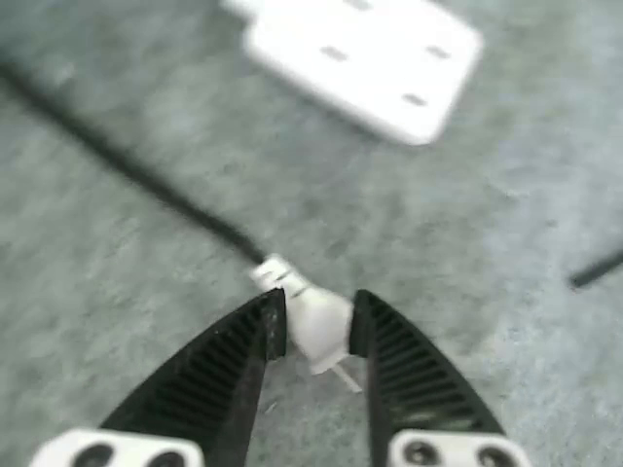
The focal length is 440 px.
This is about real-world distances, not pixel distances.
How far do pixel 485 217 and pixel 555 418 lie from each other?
0.423ft

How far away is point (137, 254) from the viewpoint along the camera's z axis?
0.404ft

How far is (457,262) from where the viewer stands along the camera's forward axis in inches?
6.37

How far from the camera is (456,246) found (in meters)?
0.16

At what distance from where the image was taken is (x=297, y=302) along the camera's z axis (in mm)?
127

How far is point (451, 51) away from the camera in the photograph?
12.8 centimetres

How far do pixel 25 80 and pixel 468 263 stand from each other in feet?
0.48

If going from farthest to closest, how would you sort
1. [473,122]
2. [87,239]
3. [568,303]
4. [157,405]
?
[568,303], [473,122], [87,239], [157,405]

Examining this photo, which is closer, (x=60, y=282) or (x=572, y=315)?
(x=60, y=282)

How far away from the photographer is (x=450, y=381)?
0.09m

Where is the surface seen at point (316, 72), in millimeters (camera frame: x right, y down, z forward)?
(3, -42, 118)

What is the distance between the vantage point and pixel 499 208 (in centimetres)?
16.0

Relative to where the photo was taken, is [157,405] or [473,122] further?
[473,122]

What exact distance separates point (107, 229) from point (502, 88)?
0.417 feet

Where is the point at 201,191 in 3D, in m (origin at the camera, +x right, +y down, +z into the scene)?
(-0.029, -0.010, 0.123)

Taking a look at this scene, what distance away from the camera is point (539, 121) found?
15.2 centimetres

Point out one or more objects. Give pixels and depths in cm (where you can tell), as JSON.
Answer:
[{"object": "black plug cord", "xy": [127, 170]}, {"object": "white outlet block", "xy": [370, 53], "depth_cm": 12.1}, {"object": "small white plug", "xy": [316, 326], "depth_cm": 12.7}]

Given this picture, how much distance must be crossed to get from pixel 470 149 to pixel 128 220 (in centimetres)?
10.9
